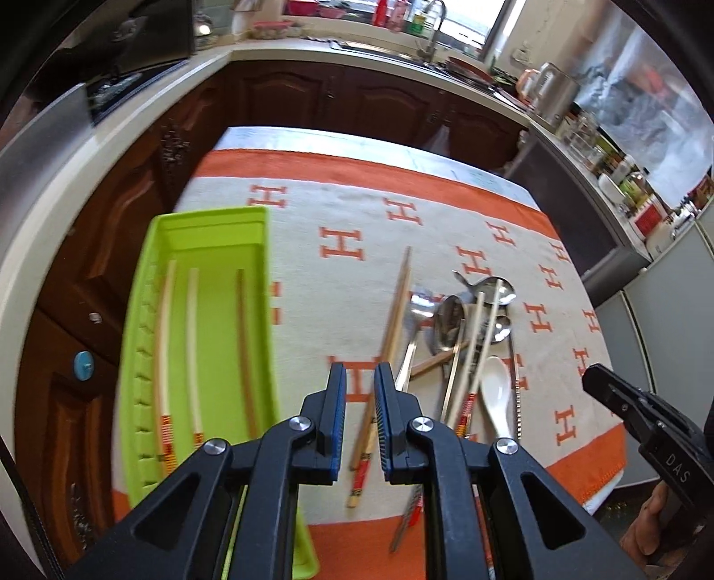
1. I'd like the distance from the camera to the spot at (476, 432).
21.9 cm
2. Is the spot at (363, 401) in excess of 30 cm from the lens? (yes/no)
no
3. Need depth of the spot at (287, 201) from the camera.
30.9 cm
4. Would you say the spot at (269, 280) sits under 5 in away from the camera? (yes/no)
no
